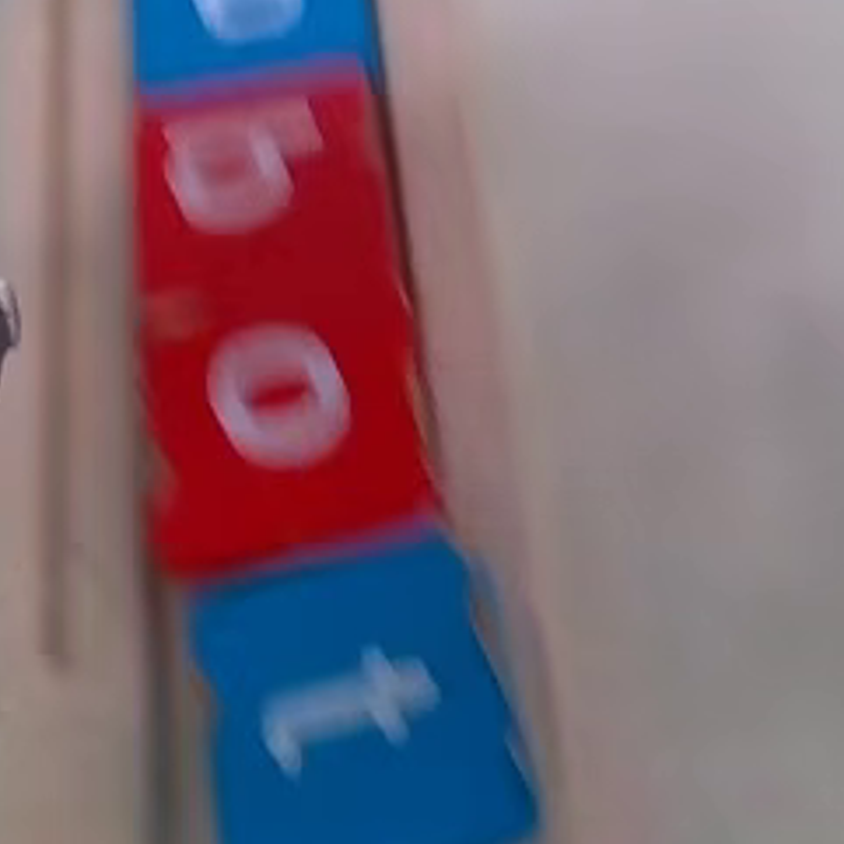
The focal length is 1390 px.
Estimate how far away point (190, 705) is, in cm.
13.3
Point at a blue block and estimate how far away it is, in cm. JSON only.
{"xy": [369, 761], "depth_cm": 12.3}
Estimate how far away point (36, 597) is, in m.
0.140
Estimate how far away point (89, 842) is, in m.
0.128
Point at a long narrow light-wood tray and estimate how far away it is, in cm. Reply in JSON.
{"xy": [57, 628], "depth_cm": 13.8}
